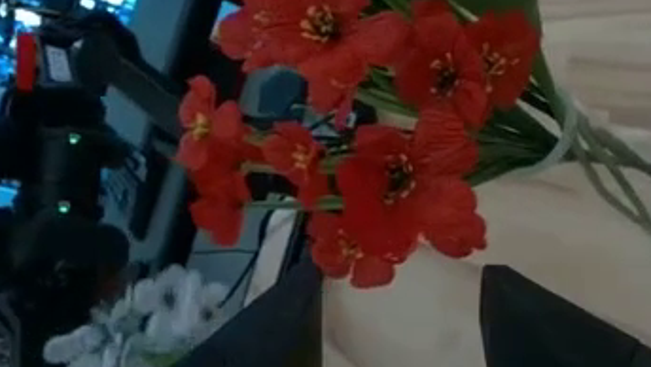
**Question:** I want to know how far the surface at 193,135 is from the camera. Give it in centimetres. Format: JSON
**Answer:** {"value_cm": 23}

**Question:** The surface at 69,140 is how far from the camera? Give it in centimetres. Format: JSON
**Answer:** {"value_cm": 48}

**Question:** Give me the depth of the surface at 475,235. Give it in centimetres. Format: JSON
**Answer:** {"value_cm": 16}

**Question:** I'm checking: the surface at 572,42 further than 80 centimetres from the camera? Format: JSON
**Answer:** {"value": false}

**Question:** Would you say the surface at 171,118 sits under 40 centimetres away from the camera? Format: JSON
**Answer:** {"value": false}

